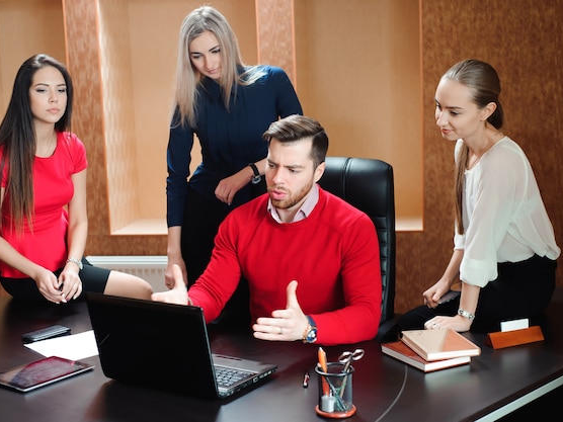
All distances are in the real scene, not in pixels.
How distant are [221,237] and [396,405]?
3.02ft

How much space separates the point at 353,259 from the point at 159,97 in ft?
8.49

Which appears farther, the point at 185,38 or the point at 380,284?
the point at 185,38

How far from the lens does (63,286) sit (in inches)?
104

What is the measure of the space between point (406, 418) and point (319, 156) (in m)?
0.98

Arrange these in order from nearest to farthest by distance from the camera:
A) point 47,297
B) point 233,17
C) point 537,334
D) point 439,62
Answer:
point 537,334 → point 47,297 → point 439,62 → point 233,17

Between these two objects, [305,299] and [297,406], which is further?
[305,299]

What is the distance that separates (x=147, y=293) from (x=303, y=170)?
3.12 ft

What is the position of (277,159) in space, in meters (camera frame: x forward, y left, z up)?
(2.24, 0.01, 0.15)

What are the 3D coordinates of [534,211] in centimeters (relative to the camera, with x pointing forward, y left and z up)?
(230, -75, 0)

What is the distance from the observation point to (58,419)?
161 cm

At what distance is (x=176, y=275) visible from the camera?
208 centimetres

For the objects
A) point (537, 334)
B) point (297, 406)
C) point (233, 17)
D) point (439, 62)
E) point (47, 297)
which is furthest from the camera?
point (233, 17)

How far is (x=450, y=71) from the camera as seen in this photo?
2.36 m

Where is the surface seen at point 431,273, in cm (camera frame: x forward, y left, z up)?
(374, -73, -31)

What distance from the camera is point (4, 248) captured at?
9.14 ft

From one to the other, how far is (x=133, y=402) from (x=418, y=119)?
8.97 feet

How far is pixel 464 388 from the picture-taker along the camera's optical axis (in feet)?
5.51

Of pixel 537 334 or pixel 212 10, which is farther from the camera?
pixel 212 10

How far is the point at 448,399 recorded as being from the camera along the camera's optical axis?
1.62 m

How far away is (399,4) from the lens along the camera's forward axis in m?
3.97

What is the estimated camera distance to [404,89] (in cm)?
403

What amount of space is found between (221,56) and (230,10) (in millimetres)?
1650
